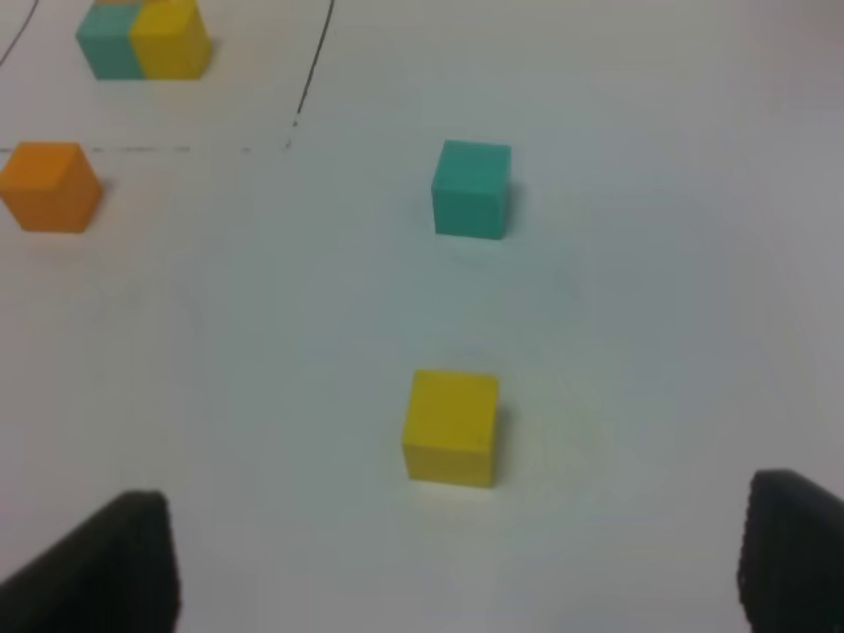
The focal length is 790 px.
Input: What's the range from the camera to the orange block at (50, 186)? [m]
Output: ~0.434 m
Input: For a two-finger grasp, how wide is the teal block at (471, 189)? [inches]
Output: ~1.5 in
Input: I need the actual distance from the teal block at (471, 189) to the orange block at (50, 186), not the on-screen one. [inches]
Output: ~9.0 in
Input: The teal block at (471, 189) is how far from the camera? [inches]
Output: ~16.0 in
